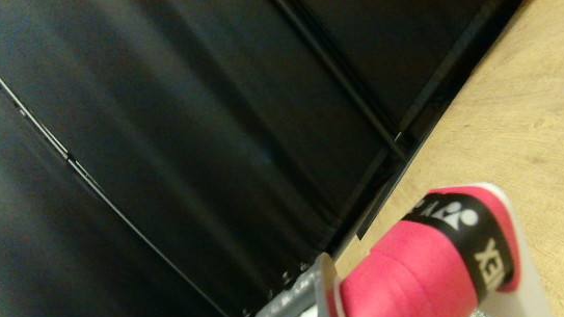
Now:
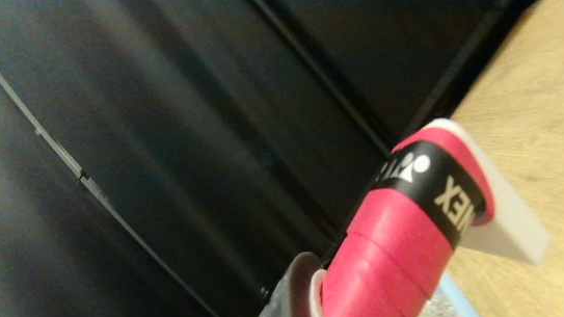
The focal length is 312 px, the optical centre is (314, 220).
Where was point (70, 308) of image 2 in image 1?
[65, 293]
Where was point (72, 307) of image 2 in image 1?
[67, 292]
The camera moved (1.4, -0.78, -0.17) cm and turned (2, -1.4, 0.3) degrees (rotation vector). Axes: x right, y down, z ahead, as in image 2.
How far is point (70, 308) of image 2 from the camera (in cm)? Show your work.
Same point in image 1: (65, 293)
Lens distortion: small
With the camera's turn undone = (65, 293) rotated by (-2, 1.4, -0.3) degrees = (76, 304)
Shift in x = 76 - 70 = 6 px, too small to triangulate
Estimated depth ≈ 63.4 cm
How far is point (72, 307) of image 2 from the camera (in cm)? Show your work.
Same point in image 1: (67, 292)
Lens distortion: small
With the camera's turn undone = (67, 292) rotated by (-2, 1.4, -0.3) degrees = (78, 303)
Shift in x = 78 - 72 = 6 px, too small to triangulate
Estimated depth ≈ 63.3 cm
